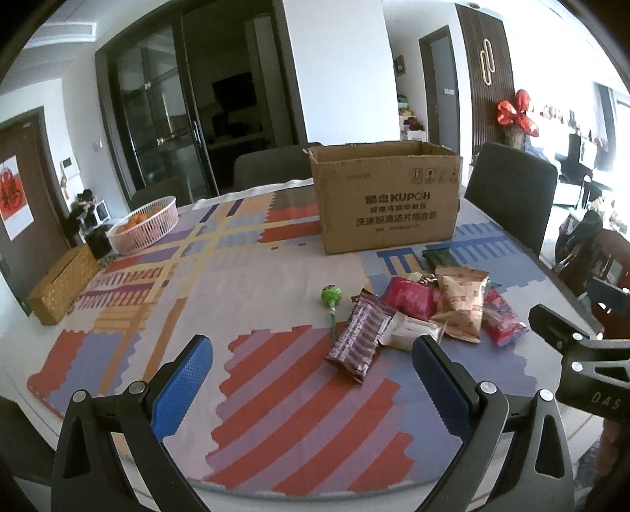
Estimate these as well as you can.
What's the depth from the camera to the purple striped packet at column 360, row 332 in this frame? 0.232 m
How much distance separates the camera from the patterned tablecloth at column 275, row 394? 0.211 m
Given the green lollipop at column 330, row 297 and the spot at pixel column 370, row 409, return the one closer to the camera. the spot at pixel column 370, row 409
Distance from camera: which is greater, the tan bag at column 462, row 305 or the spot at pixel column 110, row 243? the spot at pixel column 110, row 243
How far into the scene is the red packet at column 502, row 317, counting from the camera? 0.210 m
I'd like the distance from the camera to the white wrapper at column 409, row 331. 0.218 m
